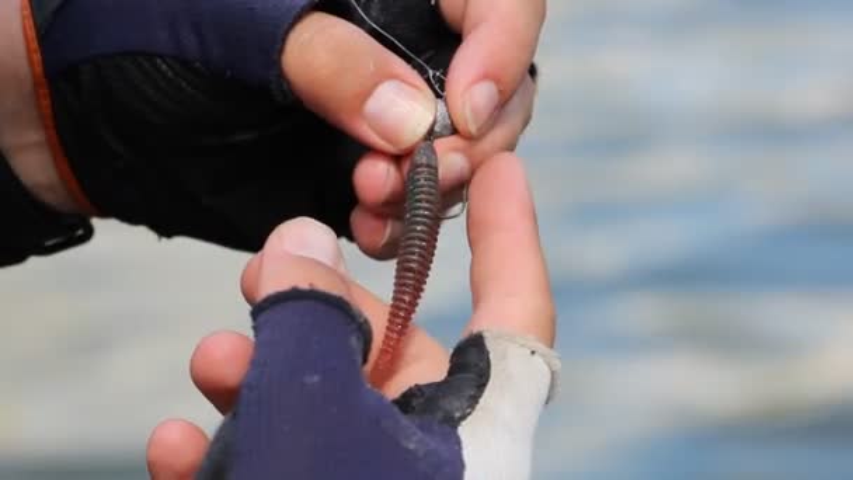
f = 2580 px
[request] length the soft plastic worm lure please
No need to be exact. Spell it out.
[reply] Seven centimetres
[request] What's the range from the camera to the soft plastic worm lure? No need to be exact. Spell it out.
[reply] Sixty-two centimetres
